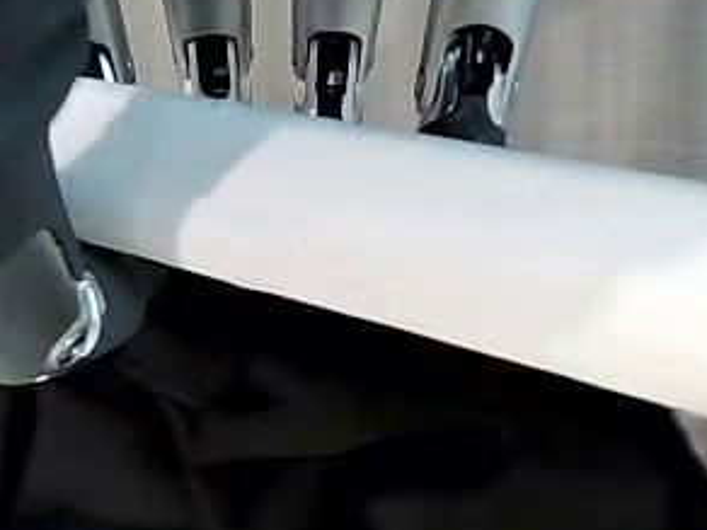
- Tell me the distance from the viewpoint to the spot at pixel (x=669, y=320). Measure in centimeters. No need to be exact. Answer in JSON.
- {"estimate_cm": 8}
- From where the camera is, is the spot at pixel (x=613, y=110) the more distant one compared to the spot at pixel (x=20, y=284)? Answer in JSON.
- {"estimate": true}
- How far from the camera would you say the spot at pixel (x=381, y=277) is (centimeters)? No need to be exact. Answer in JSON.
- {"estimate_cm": 9}
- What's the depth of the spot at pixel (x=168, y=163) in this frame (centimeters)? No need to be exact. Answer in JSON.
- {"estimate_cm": 10}
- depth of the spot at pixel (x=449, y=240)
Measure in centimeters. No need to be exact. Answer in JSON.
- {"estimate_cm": 9}
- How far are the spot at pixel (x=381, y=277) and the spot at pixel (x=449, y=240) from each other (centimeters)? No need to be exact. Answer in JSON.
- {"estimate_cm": 1}
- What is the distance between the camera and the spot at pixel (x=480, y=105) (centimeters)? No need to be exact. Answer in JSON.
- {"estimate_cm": 14}
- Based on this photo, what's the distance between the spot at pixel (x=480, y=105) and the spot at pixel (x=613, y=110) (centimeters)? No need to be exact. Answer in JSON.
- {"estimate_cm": 50}
